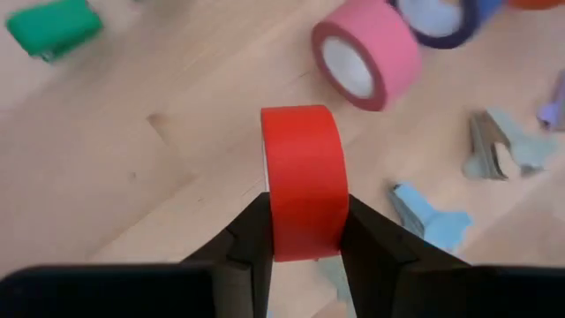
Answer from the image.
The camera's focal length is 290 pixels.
(1) Stretching a string straight from the camera to each, which of the orange tape roll @ x=306, y=177 or the pink tape roll @ x=364, y=41 needs more string?
Solution: The pink tape roll.
(2) Suppose the frame were flipped horizontally; would the orange tape roll @ x=306, y=177 then be leftward of the blue roll @ x=444, y=23?
Solution: No.
(3) In a mirrored, selfie-style preview of this shot, which way from the blue roll @ x=444, y=23 is the orange tape roll @ x=306, y=177: right or left?
Solution: Right.
(4) If the image is covered over from the top downward, is the orange tape roll @ x=306, y=177 hidden before the blue roll @ x=444, y=23?
Solution: No.
